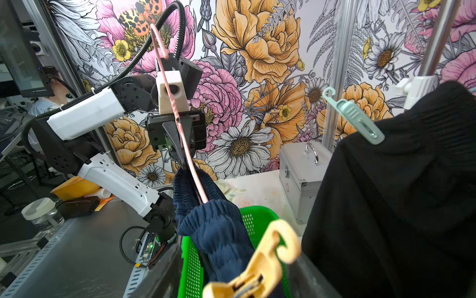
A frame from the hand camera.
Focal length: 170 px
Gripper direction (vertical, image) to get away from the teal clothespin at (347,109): down.
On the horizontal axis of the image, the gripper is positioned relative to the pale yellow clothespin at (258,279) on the left.
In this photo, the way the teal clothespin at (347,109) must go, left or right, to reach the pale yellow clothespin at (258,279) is left.
